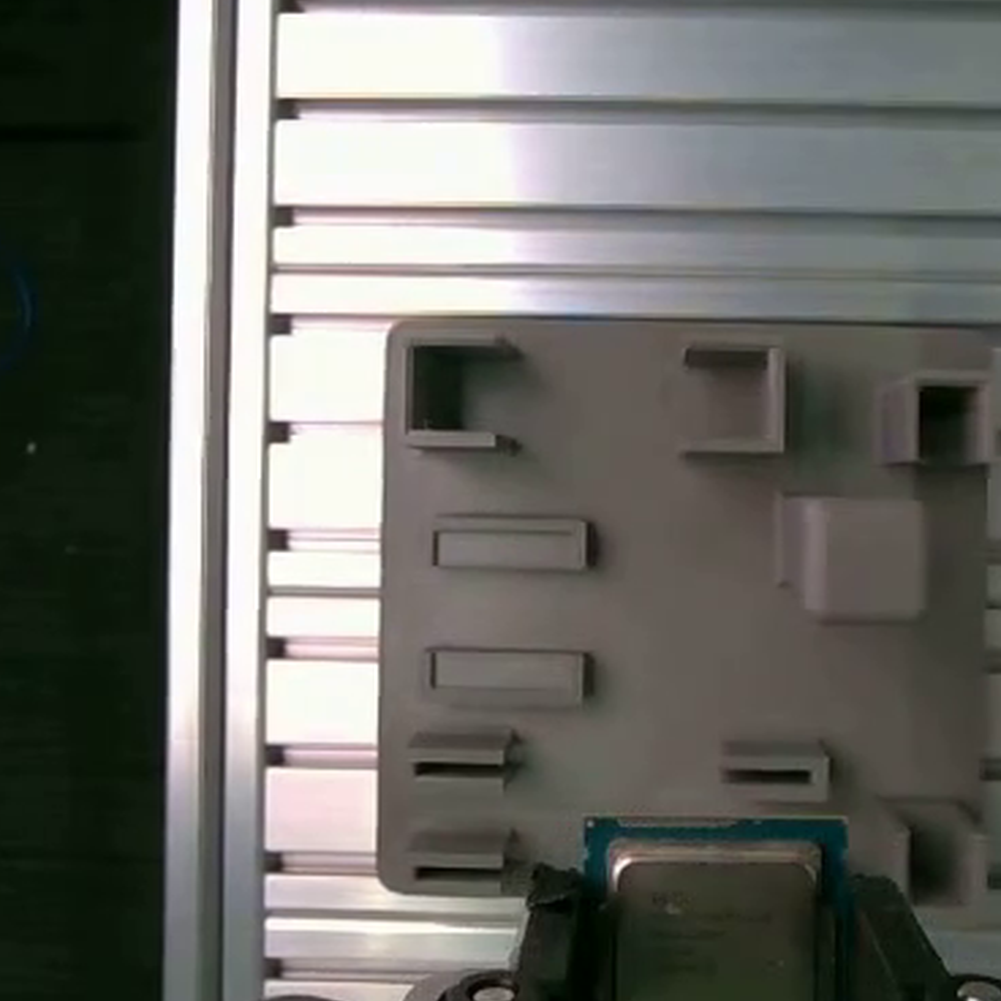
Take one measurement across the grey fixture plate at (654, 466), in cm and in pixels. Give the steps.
Actual size ~ 21.8 cm
Edges: (382, 604), (986, 614)
Apparent size = sqrt((986 - 382)**2 + (614 - 604)**2) = 604 px
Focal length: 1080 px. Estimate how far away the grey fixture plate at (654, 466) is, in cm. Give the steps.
Depth = focal length * actual size / apparent size = 1080 * 21.8 / 604 = 39.0 cm
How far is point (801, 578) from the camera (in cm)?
26.9
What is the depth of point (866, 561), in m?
0.25
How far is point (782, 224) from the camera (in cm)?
39.5
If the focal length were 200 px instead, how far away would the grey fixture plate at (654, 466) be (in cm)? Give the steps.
Depth = focal length * actual size / apparent size = 200 * 21.8 / 604 = 7.2 cm
